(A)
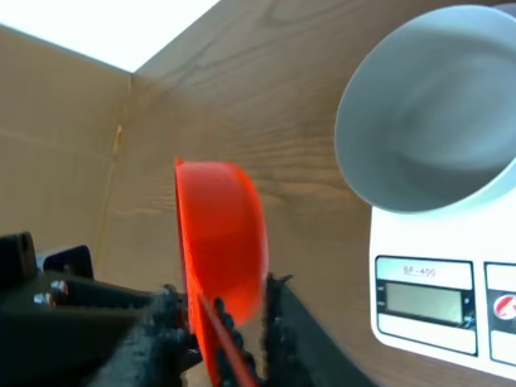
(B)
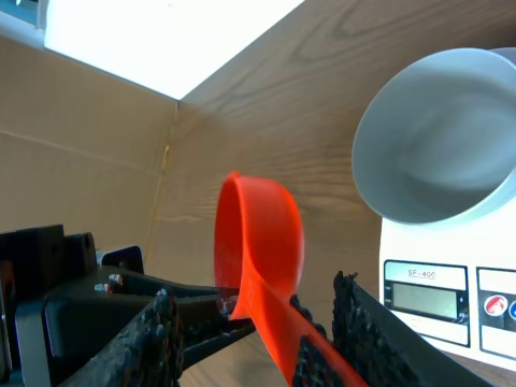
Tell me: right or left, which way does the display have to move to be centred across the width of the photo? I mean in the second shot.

left

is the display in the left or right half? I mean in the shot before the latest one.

right

